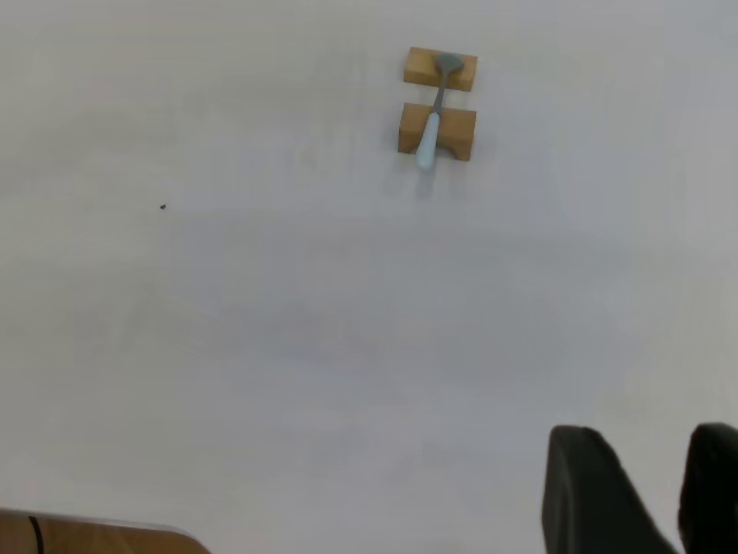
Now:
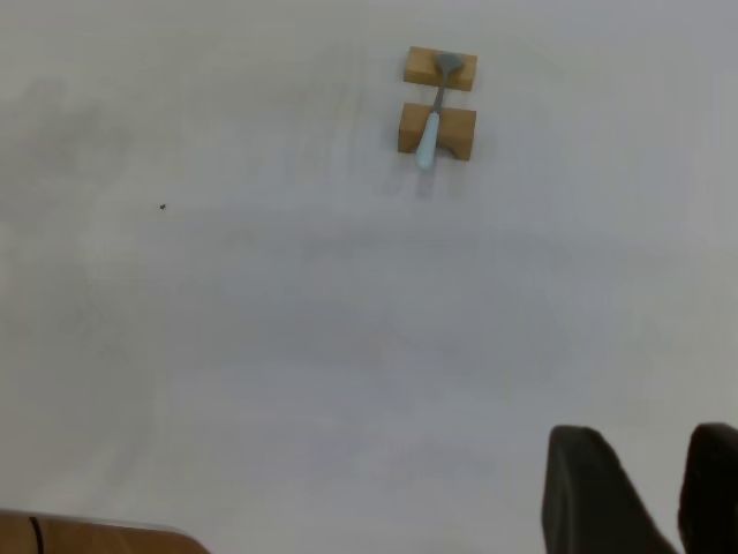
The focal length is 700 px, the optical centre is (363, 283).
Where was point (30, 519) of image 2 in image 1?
[30, 519]
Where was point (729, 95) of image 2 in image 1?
[728, 95]
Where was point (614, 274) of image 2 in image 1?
[613, 274]
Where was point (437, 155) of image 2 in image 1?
[437, 155]
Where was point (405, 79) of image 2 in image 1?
[405, 79]
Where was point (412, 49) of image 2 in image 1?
[412, 49]
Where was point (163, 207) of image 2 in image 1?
[162, 207]
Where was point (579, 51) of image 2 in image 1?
[579, 52]
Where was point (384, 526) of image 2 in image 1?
[384, 526]
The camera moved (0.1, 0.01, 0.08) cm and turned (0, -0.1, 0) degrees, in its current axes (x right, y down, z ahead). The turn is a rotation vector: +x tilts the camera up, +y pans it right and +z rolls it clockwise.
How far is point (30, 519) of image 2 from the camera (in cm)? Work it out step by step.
In image 1: (30, 519)
Lens distortion: small
Corrected for the turn = (30, 519) rotated by (0, 0.1, 0) degrees = (31, 519)
Parallax in x = 31 − 30 = 1 px, too small to triangulate
Depth by eye ≈ 44.6 cm
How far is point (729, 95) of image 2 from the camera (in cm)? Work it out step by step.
In image 1: (728, 95)
Lens distortion: small
Corrected for the turn = (728, 95) rotated by (0, 0.1, 0) degrees = (730, 95)
Parallax in x = 730 − 729 = 1 px, too small to triangulate
Depth by eye ≈ 61.3 cm
